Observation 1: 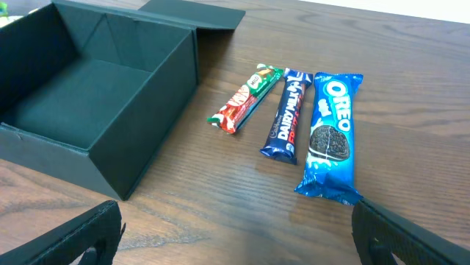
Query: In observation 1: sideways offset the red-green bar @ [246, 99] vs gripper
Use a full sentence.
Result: The lateral move that lines the hand up with the red-green bar @ [246, 99] is 1.4 cm to the right.
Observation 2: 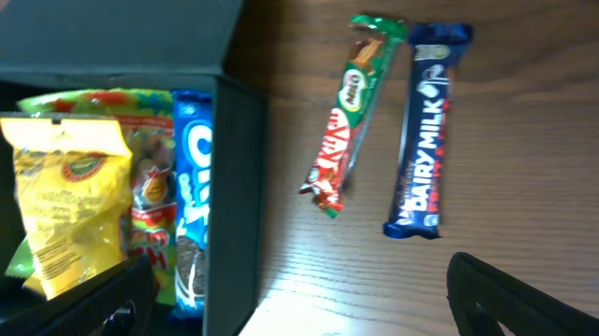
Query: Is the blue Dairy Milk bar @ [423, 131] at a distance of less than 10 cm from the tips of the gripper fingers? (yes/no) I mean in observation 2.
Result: No.
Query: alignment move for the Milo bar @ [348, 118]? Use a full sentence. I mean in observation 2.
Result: Aiming the tool tip at the Milo bar @ [348, 118] without moving forward requires 3.4 cm to the right and 1.6 cm up.
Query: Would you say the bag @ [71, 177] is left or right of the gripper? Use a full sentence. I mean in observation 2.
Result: The bag @ [71, 177] is positioned to the gripper's left.
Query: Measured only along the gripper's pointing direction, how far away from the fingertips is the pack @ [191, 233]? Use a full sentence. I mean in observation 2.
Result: Counting only the direction the gripper points, the pack @ [191, 233] is ahead of the jaw tips by 11.1 cm.
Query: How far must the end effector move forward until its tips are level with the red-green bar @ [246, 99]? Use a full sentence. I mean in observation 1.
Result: Looking down the gripper's axis, the fingertips are behind the red-green bar @ [246, 99] by 19.7 cm.
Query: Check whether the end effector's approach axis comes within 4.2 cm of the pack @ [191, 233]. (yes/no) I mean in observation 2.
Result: No.
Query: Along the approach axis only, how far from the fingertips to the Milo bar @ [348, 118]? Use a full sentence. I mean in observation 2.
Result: The forward distance from the fingertips along the approach axis to the Milo bar @ [348, 118] is 12.9 cm.
